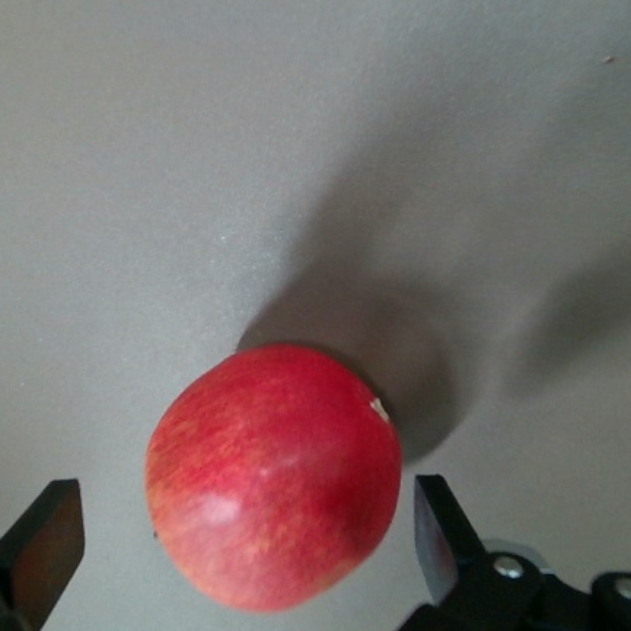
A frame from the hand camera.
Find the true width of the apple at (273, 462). The apple at (273, 462) is roughly 0.070 m across.
